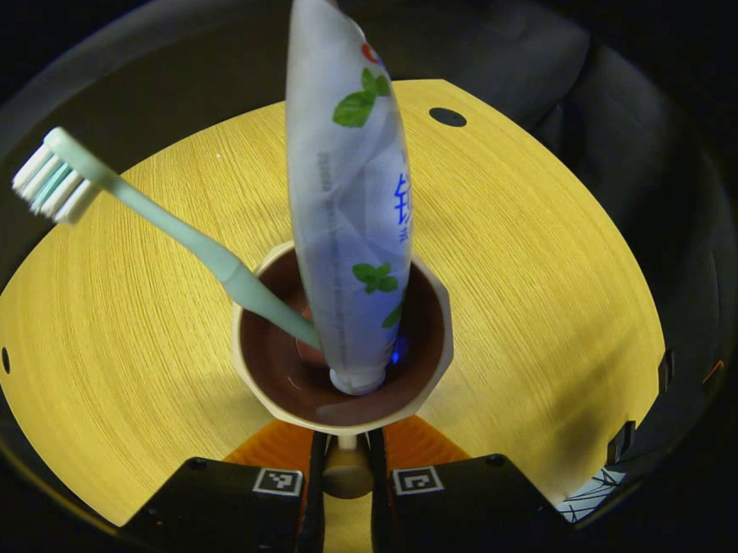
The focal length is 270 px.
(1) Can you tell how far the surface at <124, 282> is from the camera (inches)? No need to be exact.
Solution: About 9 in
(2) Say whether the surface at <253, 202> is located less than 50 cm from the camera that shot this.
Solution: Yes
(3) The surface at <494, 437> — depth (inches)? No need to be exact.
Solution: About 8 in
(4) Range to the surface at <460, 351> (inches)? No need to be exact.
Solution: About 9 in
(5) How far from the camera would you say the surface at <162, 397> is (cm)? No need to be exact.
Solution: About 18 cm
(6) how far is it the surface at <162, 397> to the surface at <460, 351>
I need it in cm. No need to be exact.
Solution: About 31 cm
